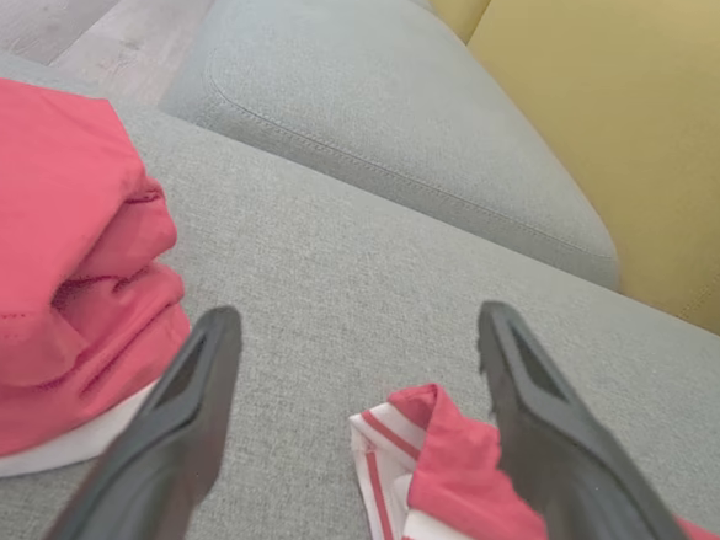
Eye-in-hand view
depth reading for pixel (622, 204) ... 832 millimetres
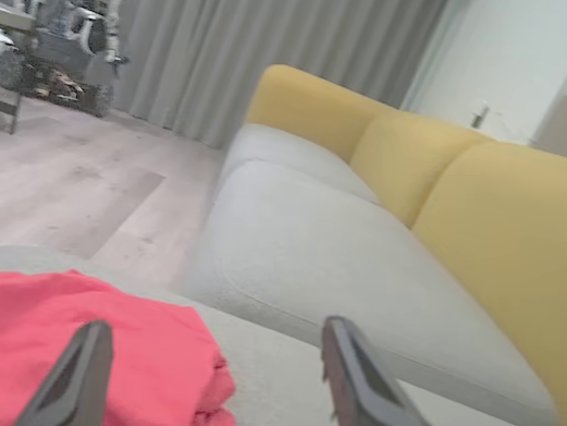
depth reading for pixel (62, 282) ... 352 millimetres
